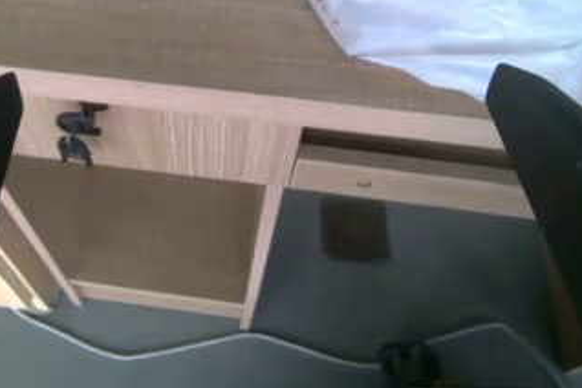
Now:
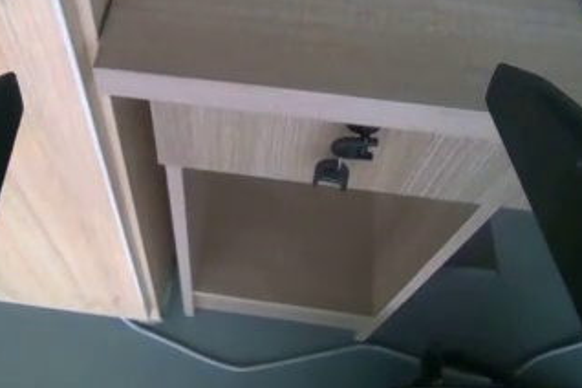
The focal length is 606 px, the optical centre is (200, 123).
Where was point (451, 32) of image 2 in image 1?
[163, 9]
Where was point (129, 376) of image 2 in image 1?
[12, 364]
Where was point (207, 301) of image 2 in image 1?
[91, 290]
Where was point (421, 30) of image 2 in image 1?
[135, 7]
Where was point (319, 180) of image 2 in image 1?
[67, 156]
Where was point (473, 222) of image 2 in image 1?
[269, 204]
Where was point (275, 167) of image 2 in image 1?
[42, 146]
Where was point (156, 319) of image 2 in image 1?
[43, 309]
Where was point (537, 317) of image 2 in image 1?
[422, 306]
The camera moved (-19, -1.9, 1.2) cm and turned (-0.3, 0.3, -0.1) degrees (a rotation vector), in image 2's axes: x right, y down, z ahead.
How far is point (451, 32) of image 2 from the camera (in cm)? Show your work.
Match in image 1: (163, 9)
Lens distortion: small
Without the rotation = (163, 9) rotated by (0.3, -0.3, 0.1) degrees = (160, 6)
Parallax in x = 160 - 451 = -291 px
Pixels from centre = 160 - 200 = -40 px
Depth = (focal length * move right - pixels from centre * move ahead) / parallax = (606 * (-19) - (-40) * 1.2) / (-291) = (-11514 - (-48)) / (-291) = -11466 / (-291) = 39.4 cm
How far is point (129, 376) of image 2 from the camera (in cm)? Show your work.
Match in image 1: (12, 364)
Lens distortion: small
Without the rotation = (12, 364) rotated by (0.3, -0.3, 0.1) degrees = (8, 360)
Parallax in x = 8 - 129 = -121 px
Pixels from centre = 8 - 200 = -192 px
Depth = (focal length * move right - pixels from centre * move ahead) / parallax = (606 * (-19) - (-192) * 1.2) / (-121) = (-11514 - (-230.4)) / (-121) = -11283.6 / (-121) = 93.3 cm
